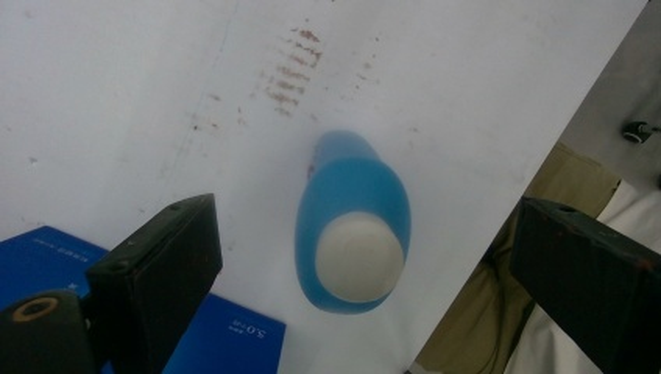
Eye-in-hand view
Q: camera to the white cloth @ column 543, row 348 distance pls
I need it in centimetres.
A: 39.6 cm
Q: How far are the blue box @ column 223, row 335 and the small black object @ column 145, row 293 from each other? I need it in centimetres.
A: 24.2 cm
